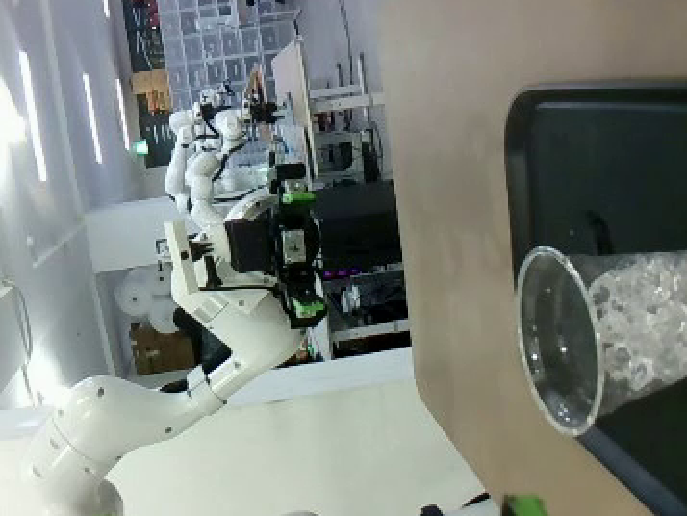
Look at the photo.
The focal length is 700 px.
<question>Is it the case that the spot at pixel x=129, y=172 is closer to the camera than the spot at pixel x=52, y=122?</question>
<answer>No</answer>
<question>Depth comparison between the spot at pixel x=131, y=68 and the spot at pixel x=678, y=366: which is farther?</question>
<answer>Comparing the spot at pixel x=131, y=68 with the spot at pixel x=678, y=366, the object at greater depth is the spot at pixel x=131, y=68.</answer>
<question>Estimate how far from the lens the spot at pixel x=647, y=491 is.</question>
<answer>The distance from the camera to the spot at pixel x=647, y=491 is 0.42 metres.</answer>
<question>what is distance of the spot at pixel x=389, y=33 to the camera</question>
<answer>As far as I can tell, the spot at pixel x=389, y=33 is 0.91 metres from the camera.</answer>
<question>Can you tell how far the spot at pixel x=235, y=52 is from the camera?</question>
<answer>The spot at pixel x=235, y=52 has a depth from the camera of 6.66 metres.</answer>
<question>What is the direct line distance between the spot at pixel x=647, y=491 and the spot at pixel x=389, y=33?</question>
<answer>The Euclidean distance from the spot at pixel x=647, y=491 to the spot at pixel x=389, y=33 measures 0.69 metres.</answer>
